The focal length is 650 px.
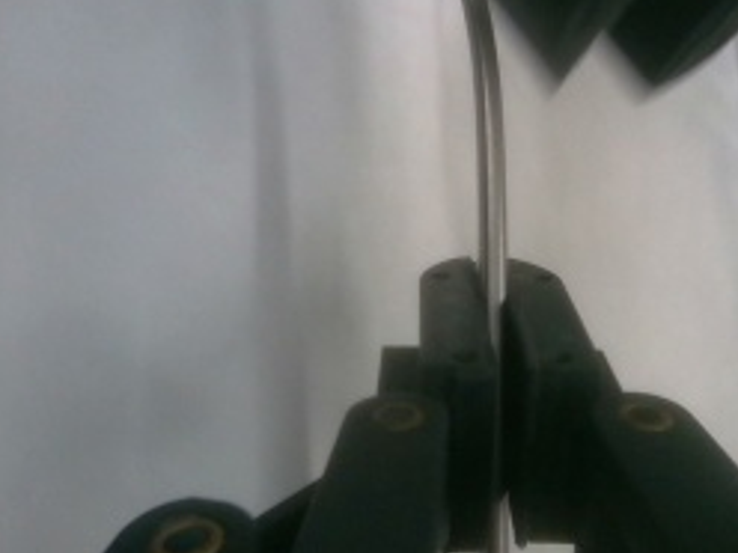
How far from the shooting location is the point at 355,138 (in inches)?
5.65

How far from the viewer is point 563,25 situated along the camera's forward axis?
0.224 feet

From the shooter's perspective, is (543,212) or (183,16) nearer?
(183,16)

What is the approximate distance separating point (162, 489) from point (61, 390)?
23 mm

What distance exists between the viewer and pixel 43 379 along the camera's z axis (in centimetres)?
11.1

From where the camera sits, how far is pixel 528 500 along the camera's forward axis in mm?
76

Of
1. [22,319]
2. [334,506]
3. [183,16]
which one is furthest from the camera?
[183,16]

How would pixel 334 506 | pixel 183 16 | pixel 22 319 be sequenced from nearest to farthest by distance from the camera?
pixel 334 506, pixel 22 319, pixel 183 16

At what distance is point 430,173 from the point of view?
0.149 metres

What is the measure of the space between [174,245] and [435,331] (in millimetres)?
62

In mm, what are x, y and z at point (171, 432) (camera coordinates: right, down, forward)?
(-34, 27, 116)

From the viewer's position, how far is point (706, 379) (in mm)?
171

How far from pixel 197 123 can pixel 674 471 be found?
0.106 metres

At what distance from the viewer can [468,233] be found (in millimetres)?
150

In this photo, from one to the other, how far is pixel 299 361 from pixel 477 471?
5.9cm

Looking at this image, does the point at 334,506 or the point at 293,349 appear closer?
the point at 334,506

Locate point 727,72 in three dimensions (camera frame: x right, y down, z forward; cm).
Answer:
(12.1, -6.9, 20.6)

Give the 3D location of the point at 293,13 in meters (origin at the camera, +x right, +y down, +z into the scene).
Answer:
(-0.016, -0.058, 0.144)

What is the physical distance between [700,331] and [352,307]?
10.5 centimetres

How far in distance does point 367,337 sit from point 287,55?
63mm

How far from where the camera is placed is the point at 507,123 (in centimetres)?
16.2

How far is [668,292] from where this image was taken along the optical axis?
17.2 centimetres

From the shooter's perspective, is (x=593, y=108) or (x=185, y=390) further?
(x=593, y=108)
